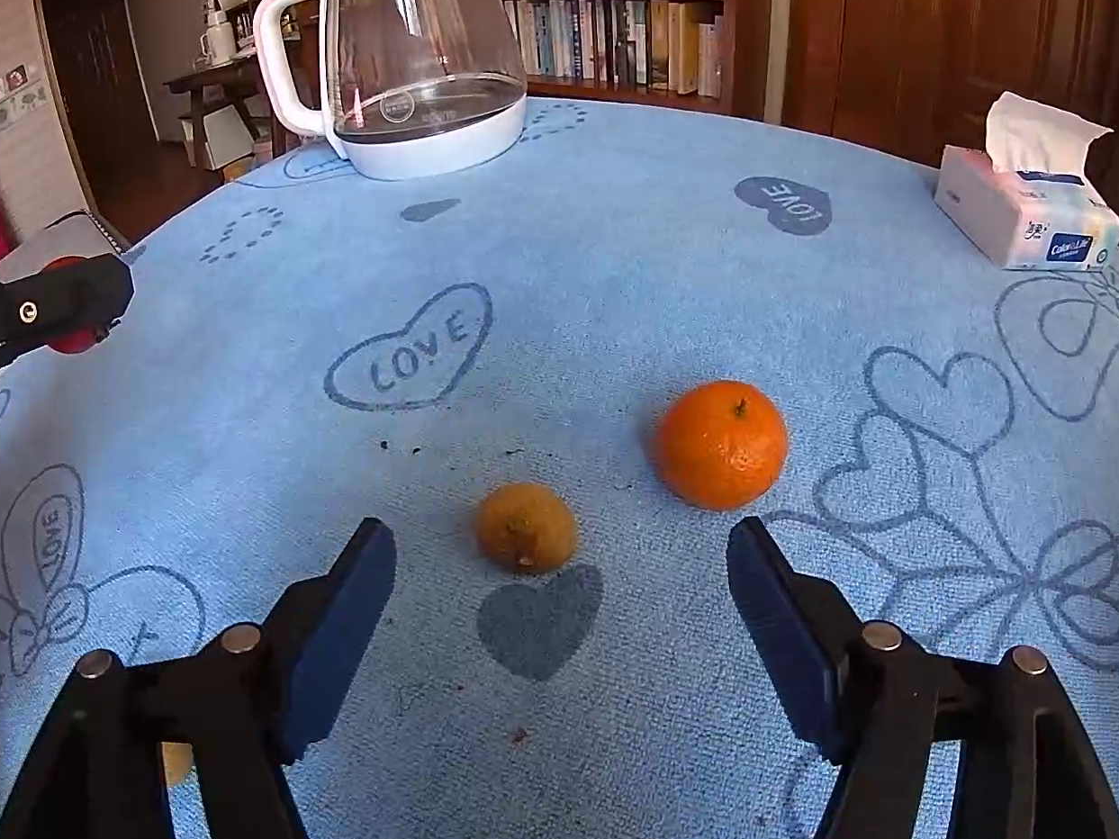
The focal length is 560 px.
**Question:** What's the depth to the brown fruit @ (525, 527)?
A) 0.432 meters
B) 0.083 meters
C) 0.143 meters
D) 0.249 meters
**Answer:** C

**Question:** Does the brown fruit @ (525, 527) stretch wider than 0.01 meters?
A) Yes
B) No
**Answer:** A

